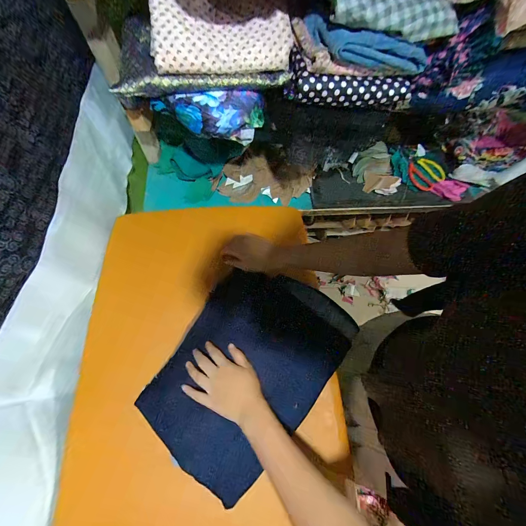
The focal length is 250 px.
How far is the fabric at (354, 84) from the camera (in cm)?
48.5
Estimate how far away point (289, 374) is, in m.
0.442
